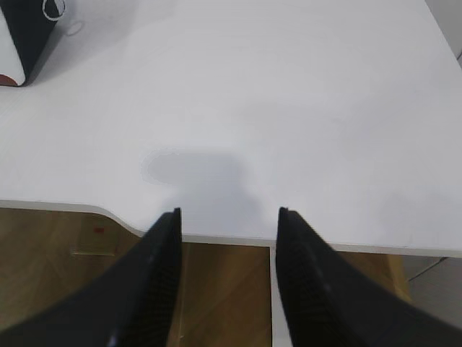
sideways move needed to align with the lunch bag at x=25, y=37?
The arm's lateral step to align the jaws with the lunch bag at x=25, y=37 is 21.3 cm to the left.
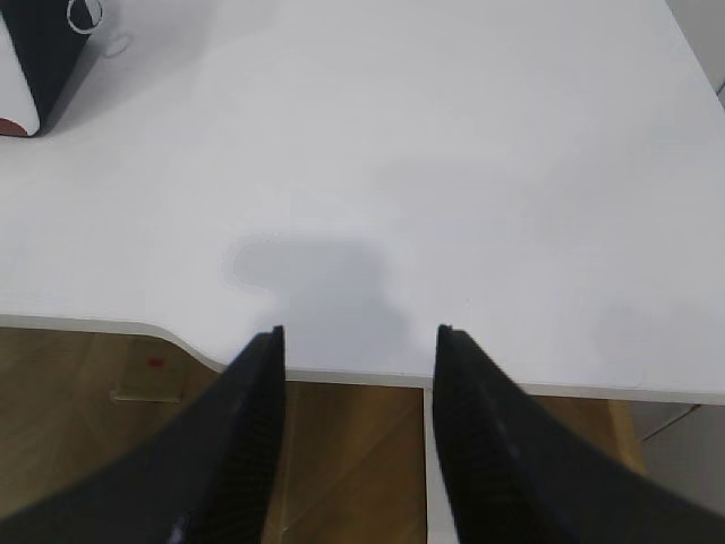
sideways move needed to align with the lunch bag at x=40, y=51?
The arm's lateral step to align the jaws with the lunch bag at x=40, y=51 is 21.2 cm to the left.
